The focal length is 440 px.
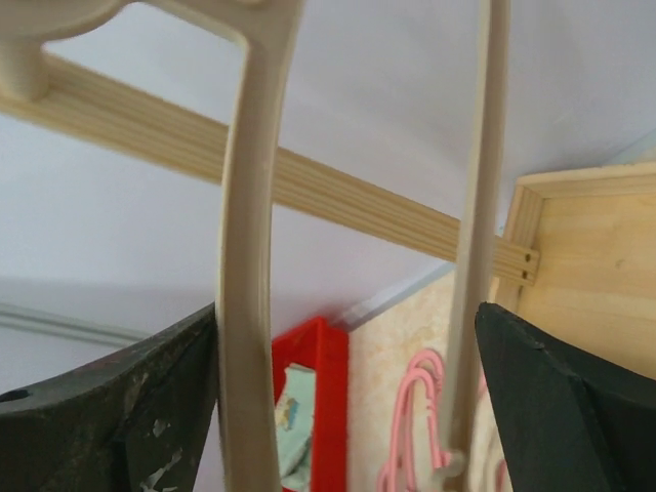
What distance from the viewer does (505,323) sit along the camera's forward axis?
0.12m

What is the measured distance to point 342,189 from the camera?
1.367ft

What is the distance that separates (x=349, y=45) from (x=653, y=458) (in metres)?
0.45

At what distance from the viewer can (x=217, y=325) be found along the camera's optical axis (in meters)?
0.14

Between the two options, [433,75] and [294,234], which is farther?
[294,234]

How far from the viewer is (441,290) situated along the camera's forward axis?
2.306 feet

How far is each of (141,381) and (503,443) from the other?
96mm

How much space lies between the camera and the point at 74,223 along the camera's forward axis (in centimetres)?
66.6

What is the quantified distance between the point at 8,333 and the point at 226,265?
0.91 meters

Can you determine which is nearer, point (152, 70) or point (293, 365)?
point (152, 70)

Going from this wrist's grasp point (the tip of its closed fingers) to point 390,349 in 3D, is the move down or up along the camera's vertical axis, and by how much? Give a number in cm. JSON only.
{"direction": "down", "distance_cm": 15.8}

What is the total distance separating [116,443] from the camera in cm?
8.3

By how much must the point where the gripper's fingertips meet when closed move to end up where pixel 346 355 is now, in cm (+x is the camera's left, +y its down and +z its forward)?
(-2.9, 19.0, 71.0)

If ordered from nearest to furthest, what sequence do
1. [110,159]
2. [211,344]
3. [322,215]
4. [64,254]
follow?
[211,344], [322,215], [110,159], [64,254]

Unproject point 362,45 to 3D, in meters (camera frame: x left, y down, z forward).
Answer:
(-0.035, -0.201, 0.444)

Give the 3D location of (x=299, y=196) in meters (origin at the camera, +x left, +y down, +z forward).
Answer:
(0.024, -0.044, 0.398)

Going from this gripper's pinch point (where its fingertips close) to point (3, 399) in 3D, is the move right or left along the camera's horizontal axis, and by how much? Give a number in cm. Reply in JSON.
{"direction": "left", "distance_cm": 6.6}

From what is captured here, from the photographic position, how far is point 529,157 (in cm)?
55.2

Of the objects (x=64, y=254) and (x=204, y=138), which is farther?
(x=64, y=254)

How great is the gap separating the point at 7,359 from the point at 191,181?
52.7 centimetres

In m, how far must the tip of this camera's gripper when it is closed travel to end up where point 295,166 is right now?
0.27

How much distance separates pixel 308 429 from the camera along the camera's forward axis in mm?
848

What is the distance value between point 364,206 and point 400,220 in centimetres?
4.6

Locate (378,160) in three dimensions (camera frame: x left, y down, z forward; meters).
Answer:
(-0.067, -0.110, 0.570)

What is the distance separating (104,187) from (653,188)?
2.183ft

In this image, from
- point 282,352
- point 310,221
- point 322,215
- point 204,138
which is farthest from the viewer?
point 282,352

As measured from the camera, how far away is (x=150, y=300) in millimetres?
854
